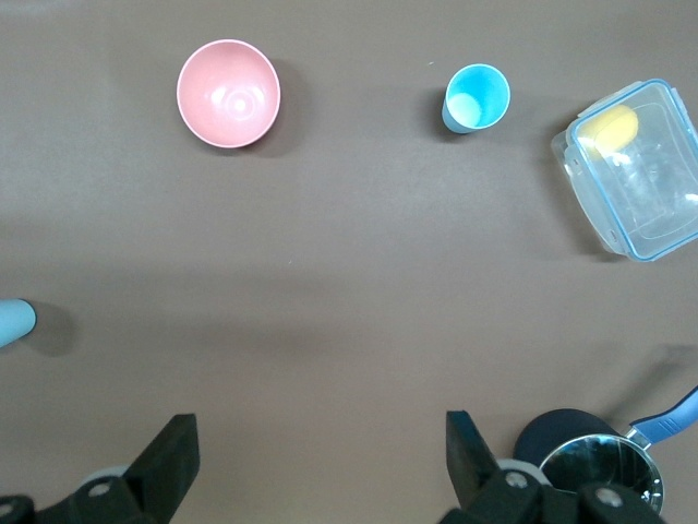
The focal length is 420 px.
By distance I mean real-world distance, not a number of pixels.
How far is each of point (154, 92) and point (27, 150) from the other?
0.684 feet

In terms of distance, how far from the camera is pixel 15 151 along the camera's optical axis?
0.613 metres

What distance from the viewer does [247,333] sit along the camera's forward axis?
0.634 meters

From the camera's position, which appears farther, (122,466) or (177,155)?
(122,466)

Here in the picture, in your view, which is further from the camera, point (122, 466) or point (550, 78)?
point (122, 466)

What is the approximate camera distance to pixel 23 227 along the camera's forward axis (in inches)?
24.61

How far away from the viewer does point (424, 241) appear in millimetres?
612

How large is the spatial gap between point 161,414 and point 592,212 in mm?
691

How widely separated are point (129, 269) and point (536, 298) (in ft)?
1.985

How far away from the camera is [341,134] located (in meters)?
0.599

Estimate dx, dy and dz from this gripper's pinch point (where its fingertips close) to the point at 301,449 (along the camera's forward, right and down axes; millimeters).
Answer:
(488, -67, 228)

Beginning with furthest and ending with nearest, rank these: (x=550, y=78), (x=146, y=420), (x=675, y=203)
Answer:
(x=146, y=420)
(x=550, y=78)
(x=675, y=203)

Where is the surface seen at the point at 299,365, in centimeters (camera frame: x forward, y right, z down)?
(63.7, -7.9, 15.3)

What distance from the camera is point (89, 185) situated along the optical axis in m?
0.616

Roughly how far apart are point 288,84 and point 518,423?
0.604 meters

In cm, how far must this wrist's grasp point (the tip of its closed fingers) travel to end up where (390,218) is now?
46.8

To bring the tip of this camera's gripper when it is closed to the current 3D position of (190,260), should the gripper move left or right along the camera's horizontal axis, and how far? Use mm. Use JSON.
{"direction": "left", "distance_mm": 228}

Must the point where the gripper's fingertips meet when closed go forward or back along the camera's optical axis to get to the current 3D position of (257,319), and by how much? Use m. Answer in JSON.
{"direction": "forward", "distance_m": 0.467}

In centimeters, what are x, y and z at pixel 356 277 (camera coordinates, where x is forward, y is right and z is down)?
(62.0, 0.7, 2.1)

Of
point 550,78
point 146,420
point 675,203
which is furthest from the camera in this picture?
point 146,420

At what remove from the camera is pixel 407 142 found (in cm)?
59.8

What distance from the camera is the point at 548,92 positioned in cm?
58.6

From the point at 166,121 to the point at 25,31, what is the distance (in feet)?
0.760

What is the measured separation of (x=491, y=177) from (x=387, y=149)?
153mm

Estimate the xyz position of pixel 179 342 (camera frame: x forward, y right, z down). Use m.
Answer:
(0.638, -0.261, 0.119)

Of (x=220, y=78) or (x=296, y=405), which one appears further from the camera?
(x=296, y=405)

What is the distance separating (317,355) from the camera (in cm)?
63.4
